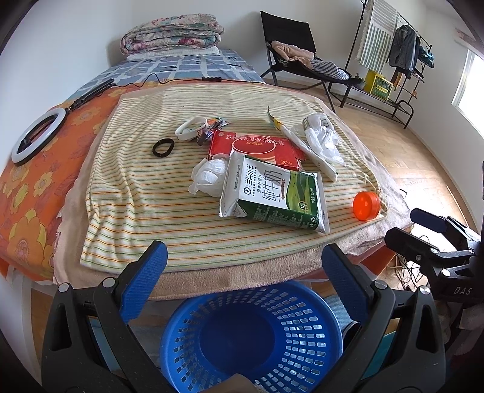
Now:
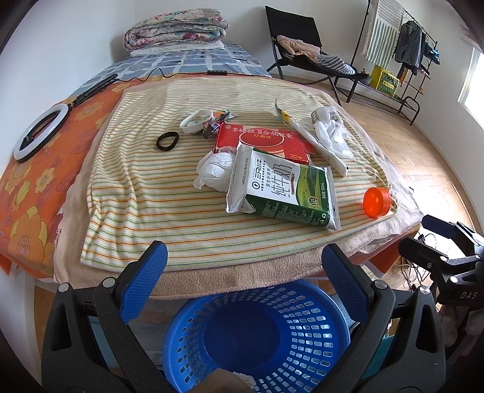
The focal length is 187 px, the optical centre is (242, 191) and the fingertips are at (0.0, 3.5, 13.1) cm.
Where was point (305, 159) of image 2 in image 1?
[295, 165]
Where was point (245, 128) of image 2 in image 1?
[238, 135]
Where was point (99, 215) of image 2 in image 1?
[97, 218]
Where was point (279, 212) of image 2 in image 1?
[270, 216]
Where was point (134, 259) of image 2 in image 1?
[133, 260]
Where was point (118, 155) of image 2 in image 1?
[116, 161]
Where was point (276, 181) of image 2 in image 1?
[267, 187]
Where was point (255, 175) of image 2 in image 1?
[246, 181]
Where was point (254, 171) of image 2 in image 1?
[246, 177]
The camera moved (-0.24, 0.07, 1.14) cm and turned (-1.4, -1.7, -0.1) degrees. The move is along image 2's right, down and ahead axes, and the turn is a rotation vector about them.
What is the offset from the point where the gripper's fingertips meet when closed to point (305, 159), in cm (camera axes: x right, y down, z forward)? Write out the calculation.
Match in image 1: (295, 165)
Lens distortion: small
With the camera's turn undone = (295, 165) rotated by (1.4, 1.7, 0.1) degrees = (301, 160)
Disparity in x = 301 - 305 = -4 px, too small to triangulate
Depth by eye ≈ 26.2 cm
Right of the camera ≈ 9.2 cm
Down from the camera ≈ -4.6 cm
From the fingertips = (right, down, depth) - fingertips = (9.2, -4.6, 26.2) - (0.0, 3.5, 13.1) = (9.2, -8.1, 13.1) cm
Between the fingers? no
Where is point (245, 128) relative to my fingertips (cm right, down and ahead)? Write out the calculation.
Match in image 1: (238, 135)
Lens distortion: small
With the camera's turn undone = (238, 135) rotated by (1.4, 1.7, 0.1) degrees = (244, 130)
Disparity in y = 130 - 128 = 2 px, too small to triangulate
Depth by eye ≈ 29.4 cm
Right of the camera ≈ 0.4 cm
Down from the camera ≈ -10.3 cm
From the fingertips = (right, down, depth) - fingertips = (0.4, -10.3, 29.4) - (0.0, 3.5, 13.1) = (0.4, -13.8, 16.3) cm
Between the fingers? no
